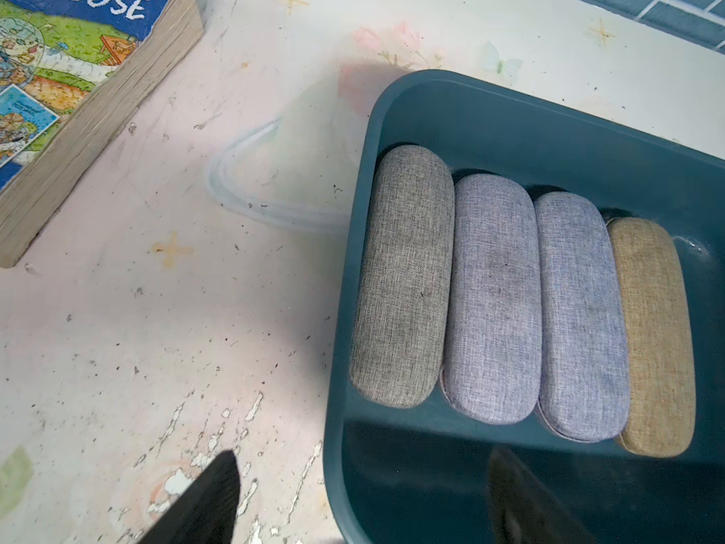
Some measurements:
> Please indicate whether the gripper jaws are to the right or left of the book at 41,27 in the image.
right
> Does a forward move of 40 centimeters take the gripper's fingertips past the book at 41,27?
yes
